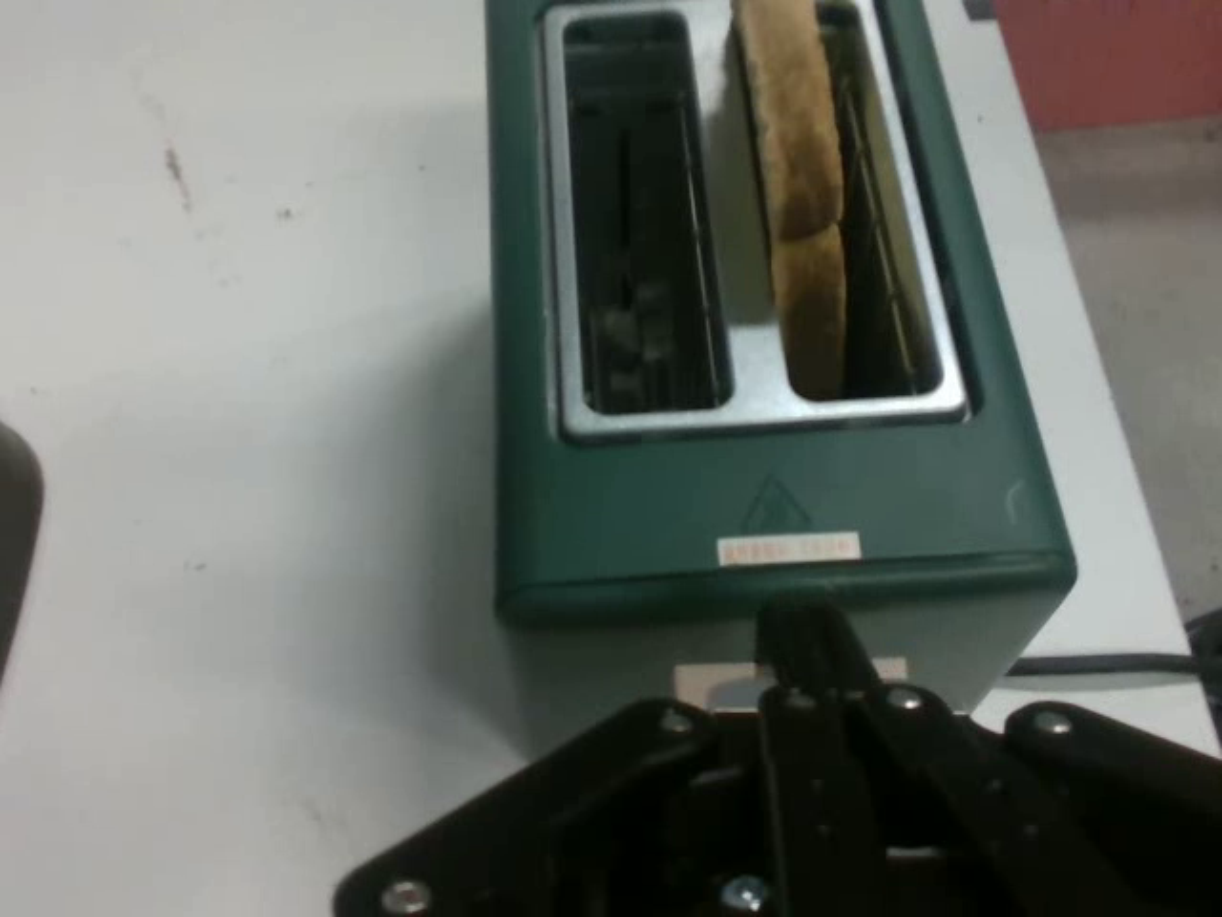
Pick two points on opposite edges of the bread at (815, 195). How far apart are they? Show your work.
Actual span ≈ 1.8 cm
Edges: (764, 203), (843, 191)
Apparent span = √((843 − 764)² + (203 − 191)²) = 80 px
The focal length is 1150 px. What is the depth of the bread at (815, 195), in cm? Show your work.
Depth = focal length × actual span ÷ apparent span = 1150 × 1.8 ÷ 80 = 25.9 cm
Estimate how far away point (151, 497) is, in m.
0.445
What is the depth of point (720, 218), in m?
0.301
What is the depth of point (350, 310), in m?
0.483
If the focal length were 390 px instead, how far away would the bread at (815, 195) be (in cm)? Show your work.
Depth = focal length × actual span ÷ apparent span = 390 × 1.8 ÷ 80 = 8.8 cm
